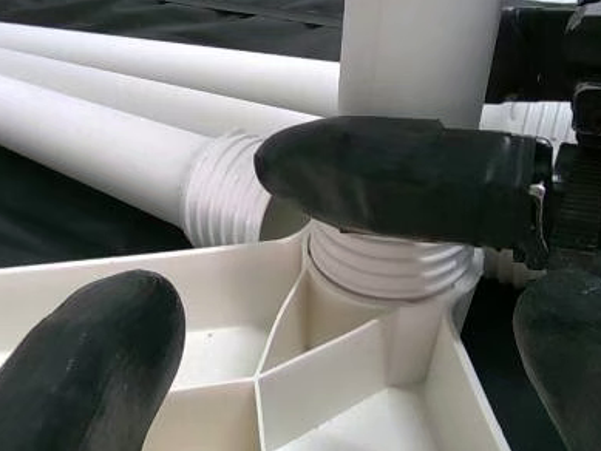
Find the distance between the spot at (113, 436) and the camera. Measure in millimeters.
around 68 mm
The corner socket at (374, 272) — depth in millimeters?
around 171 mm
Could you work out the distance between the corner socket at (374, 272) and the spot at (331, 300) in millimeters?
around 19 mm
how much farther is the spot at (331, 300) compared to the spot at (595, 0)
Measure in millimeters.
around 35 mm
The spot at (87, 377) — depth in millimeters?
around 65 mm
I want to know how far the spot at (436, 156) is from the camera. Measure in millimeters.
around 136 mm
